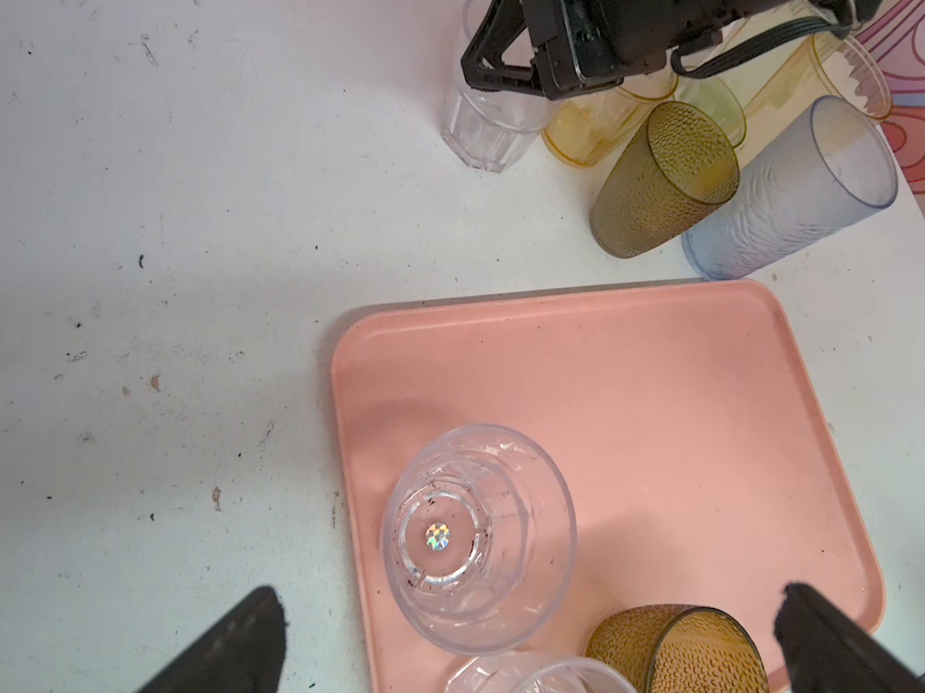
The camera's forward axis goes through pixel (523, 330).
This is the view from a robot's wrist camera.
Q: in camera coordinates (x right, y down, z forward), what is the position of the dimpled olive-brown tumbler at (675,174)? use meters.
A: 0.101, -0.100, 0.353
